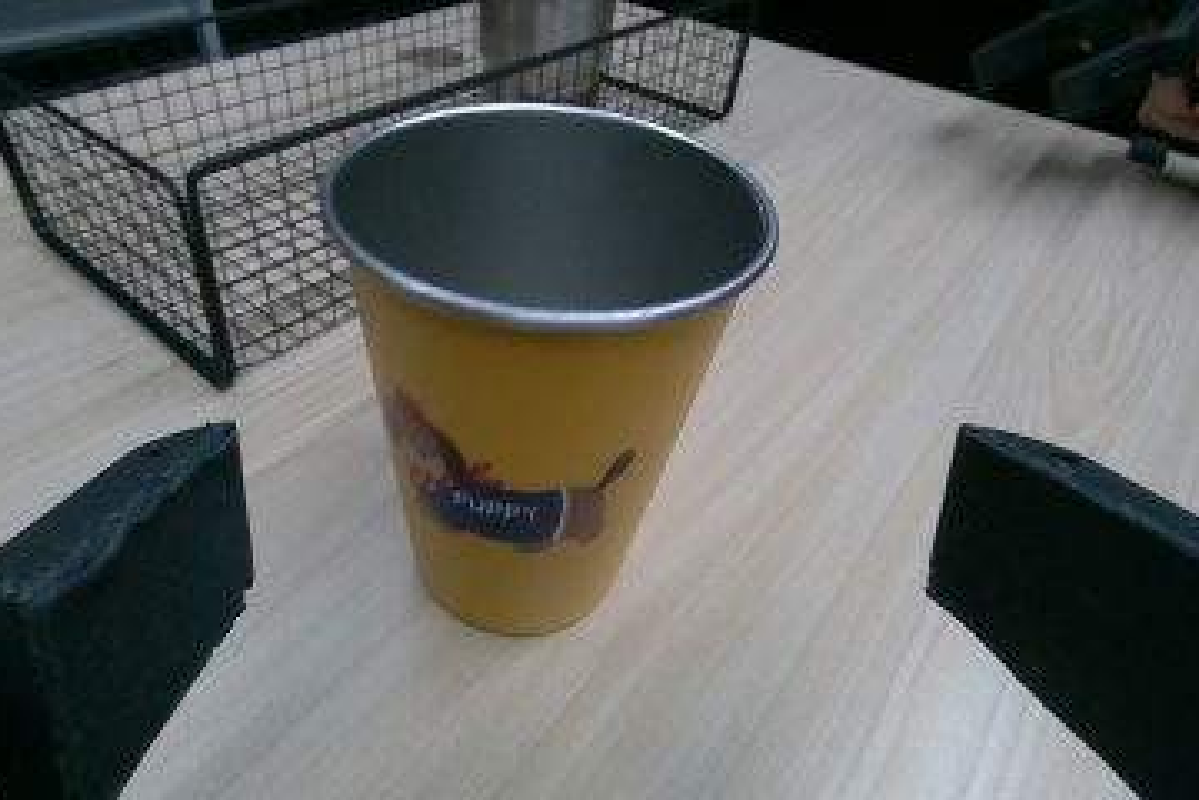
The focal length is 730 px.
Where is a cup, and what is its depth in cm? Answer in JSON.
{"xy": [554, 235], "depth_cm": 18.5}
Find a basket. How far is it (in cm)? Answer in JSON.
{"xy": [174, 128], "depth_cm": 41.6}
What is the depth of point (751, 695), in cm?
18.4
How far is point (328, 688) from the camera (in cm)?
18.0
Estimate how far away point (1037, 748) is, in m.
0.177
